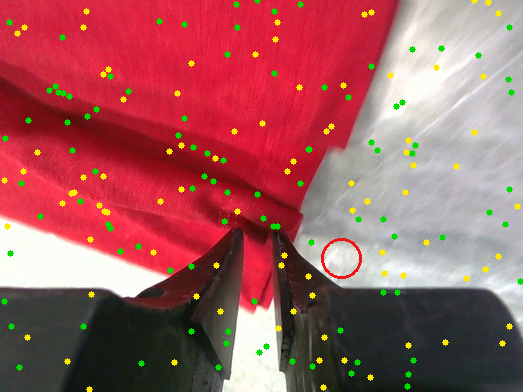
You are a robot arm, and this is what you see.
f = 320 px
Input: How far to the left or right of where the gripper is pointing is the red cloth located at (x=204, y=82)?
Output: To be in line with the red cloth located at (x=204, y=82), the fingertips should slide 1.9 centimeters left.
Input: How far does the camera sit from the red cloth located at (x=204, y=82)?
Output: In this image, the depth of the red cloth located at (x=204, y=82) is roughly 12.2 centimeters.
